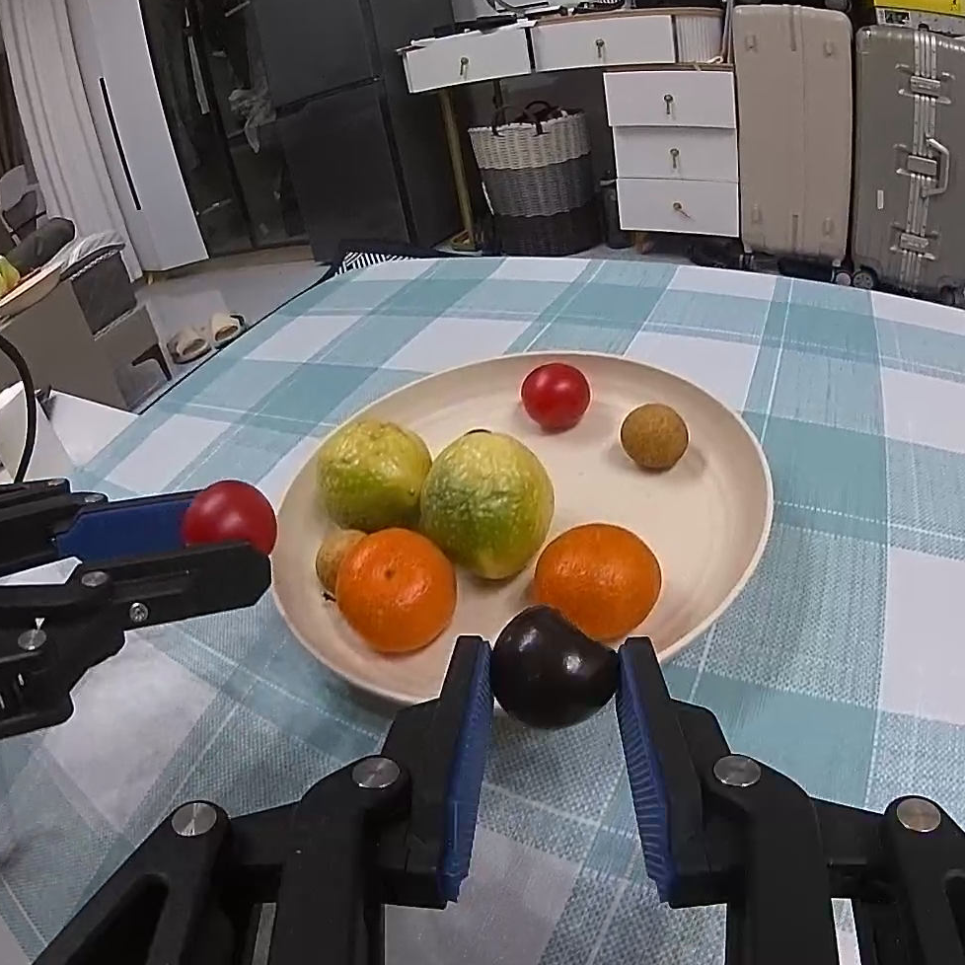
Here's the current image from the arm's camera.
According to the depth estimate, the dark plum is 12 cm from the camera.
